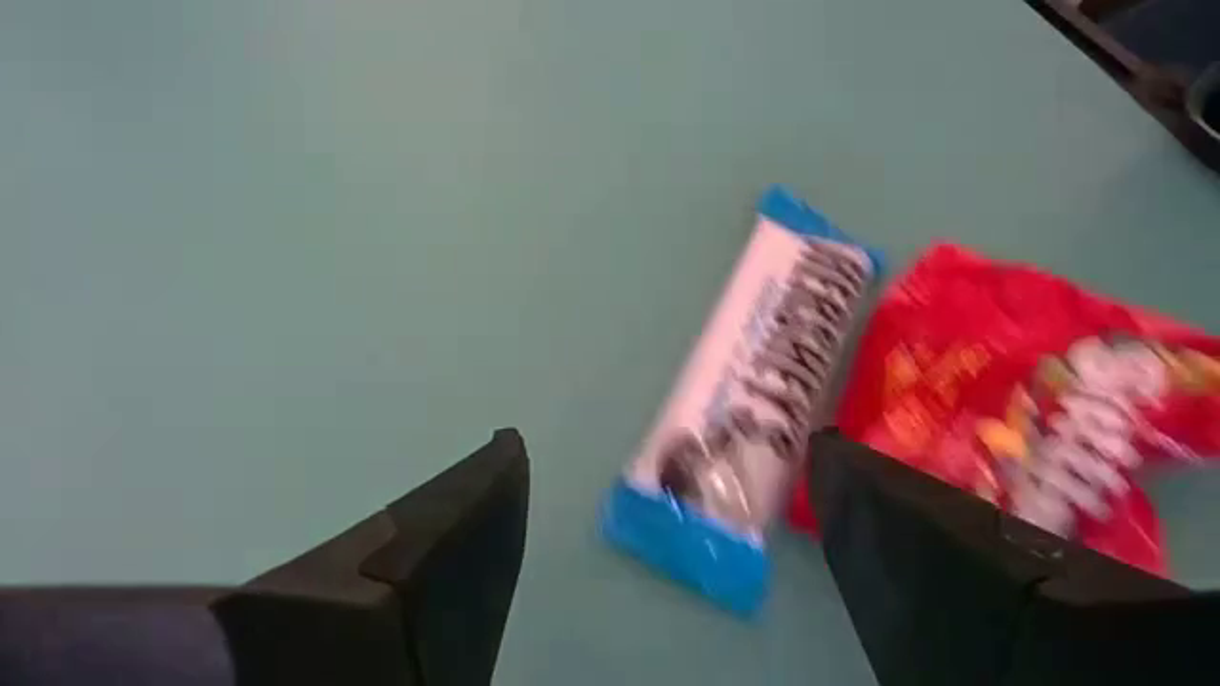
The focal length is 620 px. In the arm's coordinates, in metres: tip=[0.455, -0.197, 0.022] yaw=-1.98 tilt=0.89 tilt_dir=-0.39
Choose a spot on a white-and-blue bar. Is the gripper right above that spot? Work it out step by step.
White-and-blue bar: pixel (752, 389)
Going straight down, the gripper lands at: (669, 476)
Error right in the image ≈ 0.017 m
Error up in the image ≈ 0.017 m
Image right, in the arm's axes = (cos(yaw), sin(yaw)) = (cos(-1.98), sin(-1.98)) = (-0.398, -0.917)
Image up, in the arm's axes = (-sin(yaw), cos(yaw)) = (0.917, -0.398)
Move = error right × image right + error up × image up = 0.017 × (-0.398, -0.917) + 0.017 × (0.917, -0.398) = (0.009, -0.022) m
New position = tip + move = (0.455, -0.197) + (0.009, -0.022) = (0.464, -0.219) m
Length of the move = √(0.009² + (-0.022)²) = 0.024 m
Lined up (within 0.02 m)? 0.024 ≥ 0.02, so no
